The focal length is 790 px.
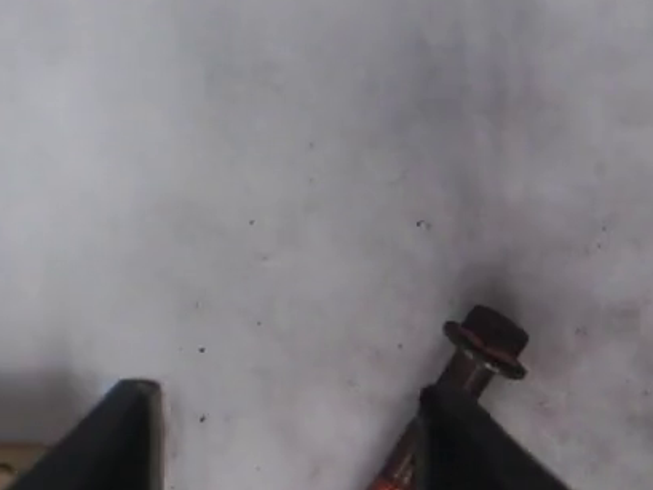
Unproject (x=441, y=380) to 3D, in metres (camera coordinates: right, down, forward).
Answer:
(0.027, 0.032, 0.188)

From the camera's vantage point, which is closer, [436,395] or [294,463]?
[436,395]

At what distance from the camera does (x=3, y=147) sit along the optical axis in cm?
22.3

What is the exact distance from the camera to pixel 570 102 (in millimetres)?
186

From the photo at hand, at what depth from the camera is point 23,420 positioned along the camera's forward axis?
0.23 m

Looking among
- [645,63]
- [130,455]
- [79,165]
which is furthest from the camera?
[79,165]

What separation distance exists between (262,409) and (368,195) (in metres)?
0.06

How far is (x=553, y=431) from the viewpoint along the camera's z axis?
19.1 cm

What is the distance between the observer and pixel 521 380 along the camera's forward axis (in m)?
0.19

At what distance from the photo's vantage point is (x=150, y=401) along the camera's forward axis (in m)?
0.10

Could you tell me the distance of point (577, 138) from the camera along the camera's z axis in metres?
0.19

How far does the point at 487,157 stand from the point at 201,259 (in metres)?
0.08

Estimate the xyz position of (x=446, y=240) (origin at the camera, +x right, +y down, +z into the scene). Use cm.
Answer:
(2.9, -0.1, 19.4)

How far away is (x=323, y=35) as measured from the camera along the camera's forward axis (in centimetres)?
19.9

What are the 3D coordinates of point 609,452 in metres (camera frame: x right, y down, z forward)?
(0.064, 0.047, 0.188)

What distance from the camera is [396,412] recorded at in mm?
199

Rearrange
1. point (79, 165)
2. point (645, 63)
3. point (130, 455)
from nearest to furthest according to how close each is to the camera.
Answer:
point (130, 455) < point (645, 63) < point (79, 165)

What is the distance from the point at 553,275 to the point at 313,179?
0.203 ft

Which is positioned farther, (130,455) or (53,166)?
(53,166)

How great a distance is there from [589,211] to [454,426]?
0.331 ft

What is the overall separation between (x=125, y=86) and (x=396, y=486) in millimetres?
125

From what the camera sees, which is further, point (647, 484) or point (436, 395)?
point (647, 484)
